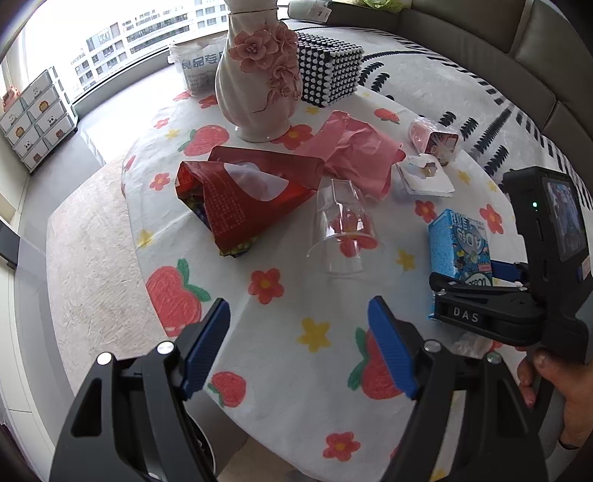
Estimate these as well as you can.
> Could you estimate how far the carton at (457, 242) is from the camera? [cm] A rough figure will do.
19 cm
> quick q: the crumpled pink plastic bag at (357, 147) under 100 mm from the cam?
No
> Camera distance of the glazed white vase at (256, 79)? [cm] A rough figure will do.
21 cm
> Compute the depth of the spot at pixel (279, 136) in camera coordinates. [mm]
316 mm
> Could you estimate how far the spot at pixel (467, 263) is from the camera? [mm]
182 mm
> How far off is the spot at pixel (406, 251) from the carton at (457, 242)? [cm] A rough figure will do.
6 cm
